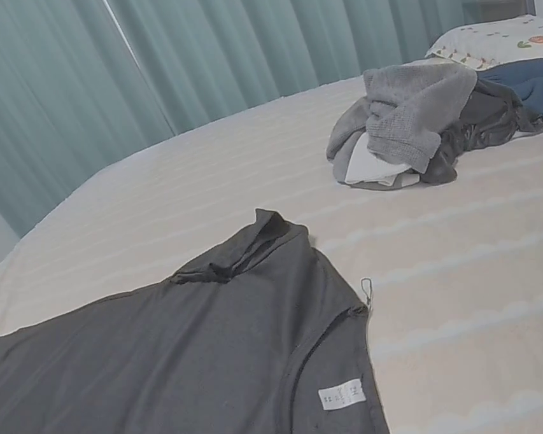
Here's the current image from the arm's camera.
In camera coordinates, the point at column 531, row 251 has a depth of 11 in.
In camera coordinates, the point at column 484, row 402 has a depth of 7 in.
In camera coordinates, the point at column 233, row 73 has a depth of 64 in.
